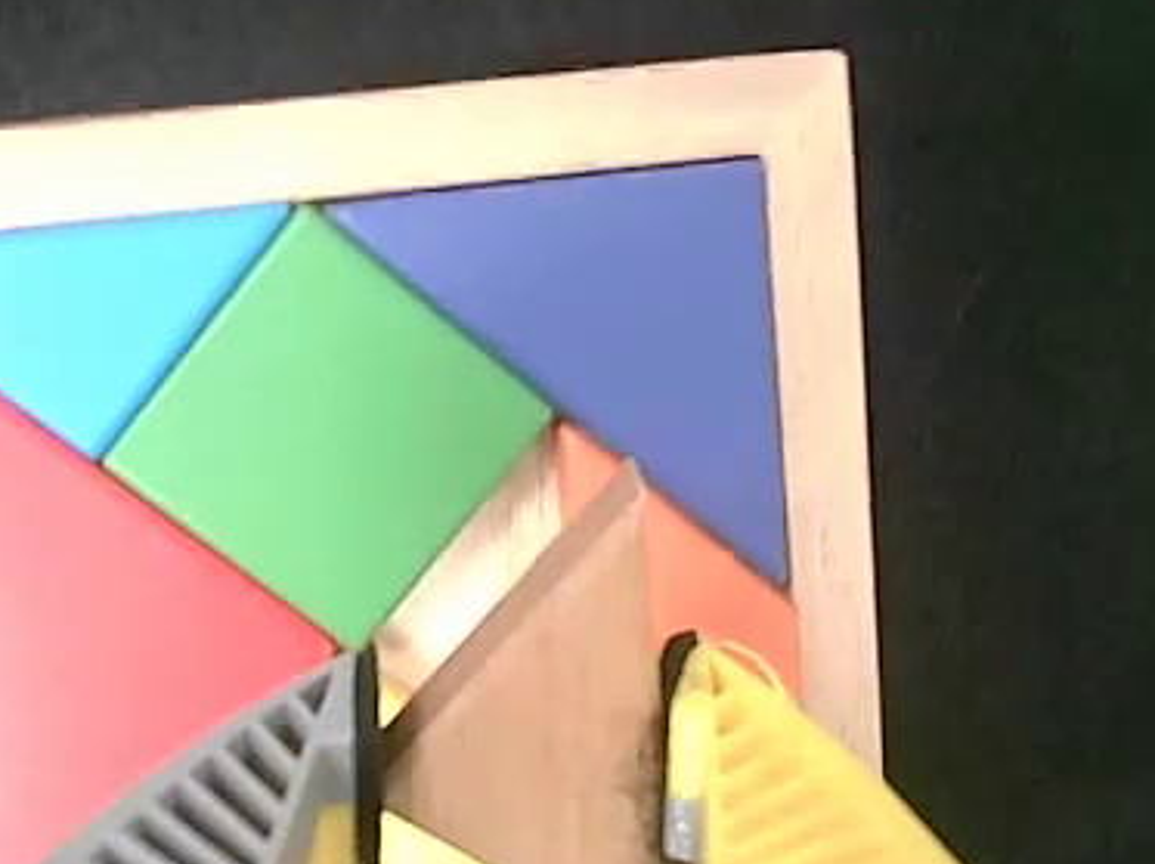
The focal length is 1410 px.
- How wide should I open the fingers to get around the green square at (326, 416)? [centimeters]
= 4
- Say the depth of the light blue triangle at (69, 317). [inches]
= 6
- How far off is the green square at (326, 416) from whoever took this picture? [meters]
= 0.16
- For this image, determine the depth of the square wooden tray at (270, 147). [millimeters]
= 152
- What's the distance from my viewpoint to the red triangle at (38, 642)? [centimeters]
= 16
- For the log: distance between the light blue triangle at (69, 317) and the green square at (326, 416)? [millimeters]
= 29
